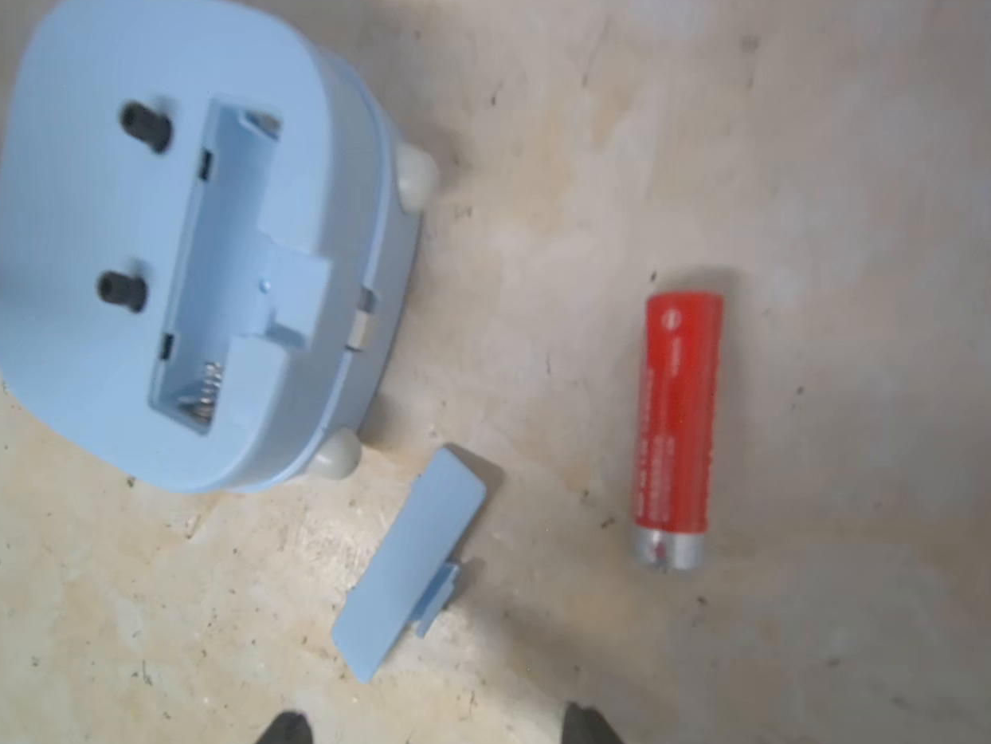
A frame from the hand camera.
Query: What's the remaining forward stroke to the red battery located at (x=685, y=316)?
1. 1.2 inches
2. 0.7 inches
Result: 1
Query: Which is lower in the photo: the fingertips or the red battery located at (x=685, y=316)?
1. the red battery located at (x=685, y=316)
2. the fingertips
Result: 2
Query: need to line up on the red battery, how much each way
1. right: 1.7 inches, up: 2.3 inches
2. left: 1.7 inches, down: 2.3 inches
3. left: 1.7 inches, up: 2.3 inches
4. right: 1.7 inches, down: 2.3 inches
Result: 1
